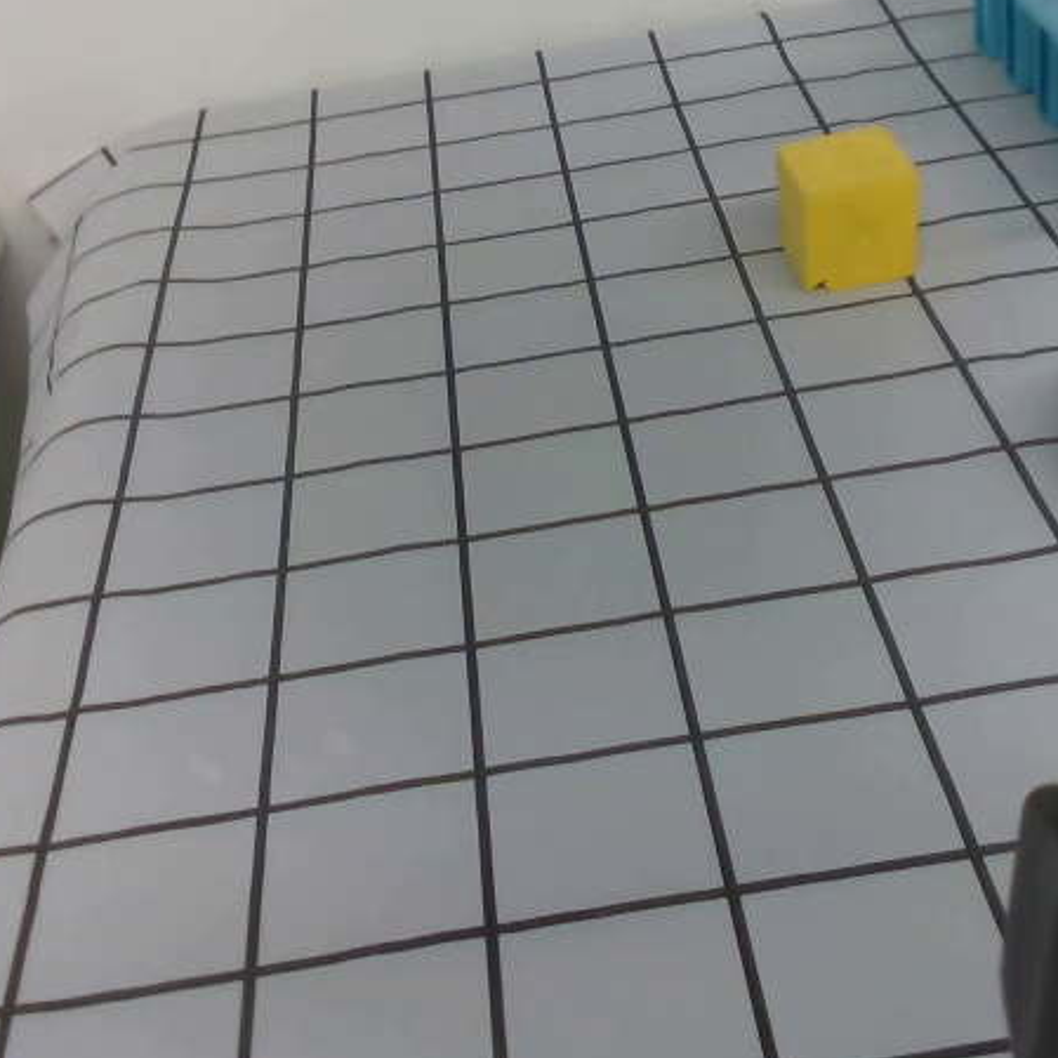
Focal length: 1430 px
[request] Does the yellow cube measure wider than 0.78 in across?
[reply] yes
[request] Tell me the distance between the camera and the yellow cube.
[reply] roughly 17.6 in
